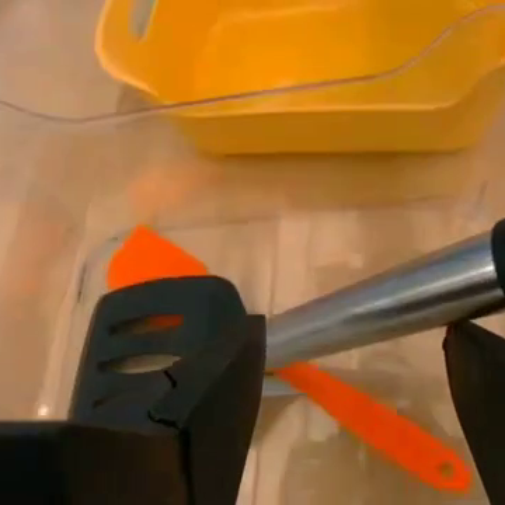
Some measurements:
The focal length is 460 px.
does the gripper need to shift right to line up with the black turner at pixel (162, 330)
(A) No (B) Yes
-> A
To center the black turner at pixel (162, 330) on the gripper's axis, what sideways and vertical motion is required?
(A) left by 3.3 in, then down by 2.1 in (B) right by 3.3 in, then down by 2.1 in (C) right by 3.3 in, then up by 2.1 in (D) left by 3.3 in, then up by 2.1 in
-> A
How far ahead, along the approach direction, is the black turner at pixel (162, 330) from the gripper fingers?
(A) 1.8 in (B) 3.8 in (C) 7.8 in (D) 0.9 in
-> B
